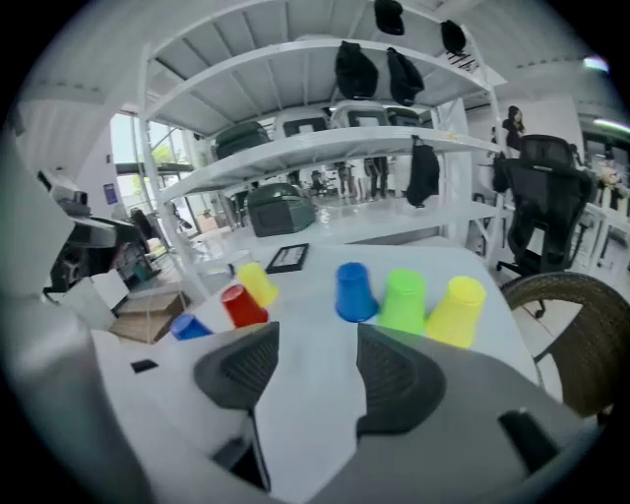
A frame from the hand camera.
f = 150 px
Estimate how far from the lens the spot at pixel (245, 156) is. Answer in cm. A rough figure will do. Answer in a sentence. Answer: Relative to the camera, the spot at pixel (245, 156) sits at a depth of 44 centimeters.
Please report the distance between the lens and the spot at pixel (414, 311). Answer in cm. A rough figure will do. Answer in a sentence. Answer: The spot at pixel (414, 311) appears at a camera distance of 16 centimeters.
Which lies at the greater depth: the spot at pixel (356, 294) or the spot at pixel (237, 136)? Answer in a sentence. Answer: Of the spot at pixel (356, 294) and the spot at pixel (237, 136), the one farther from the camera is the spot at pixel (237, 136).
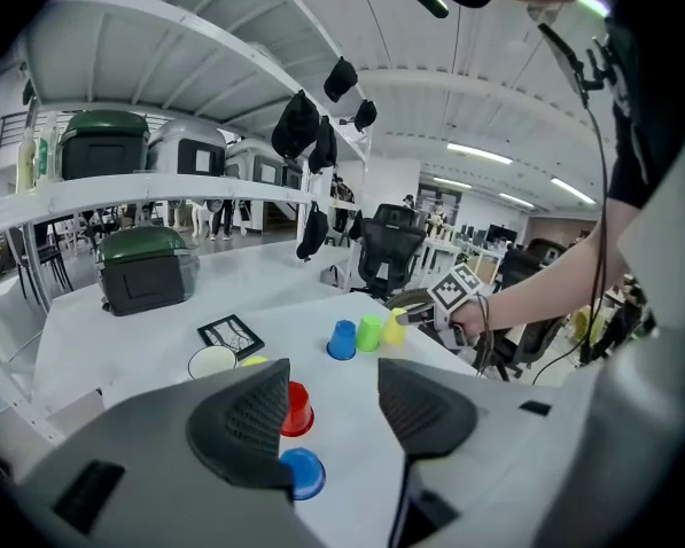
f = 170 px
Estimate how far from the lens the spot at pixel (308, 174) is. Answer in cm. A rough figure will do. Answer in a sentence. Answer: Relative to the camera, the spot at pixel (308, 174) sits at a depth of 163 centimeters.
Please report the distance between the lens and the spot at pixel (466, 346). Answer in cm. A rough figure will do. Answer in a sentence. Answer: The spot at pixel (466, 346) appears at a camera distance of 30 centimeters.
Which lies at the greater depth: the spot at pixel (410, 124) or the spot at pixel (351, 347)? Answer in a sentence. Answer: Of the spot at pixel (410, 124) and the spot at pixel (351, 347), the one farther from the camera is the spot at pixel (410, 124).
